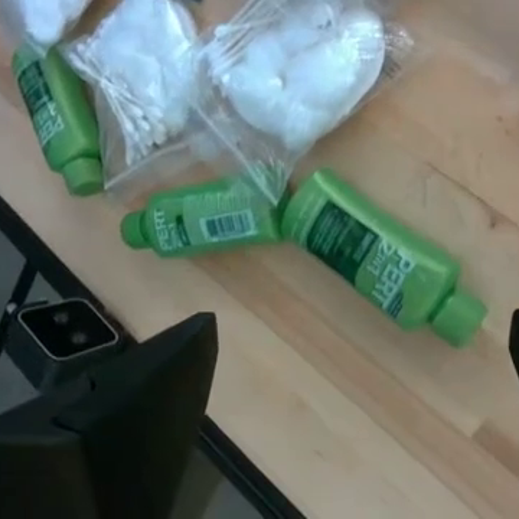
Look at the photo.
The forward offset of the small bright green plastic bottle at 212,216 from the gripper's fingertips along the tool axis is 12.8 centimetres.
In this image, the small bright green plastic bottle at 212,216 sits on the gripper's left.
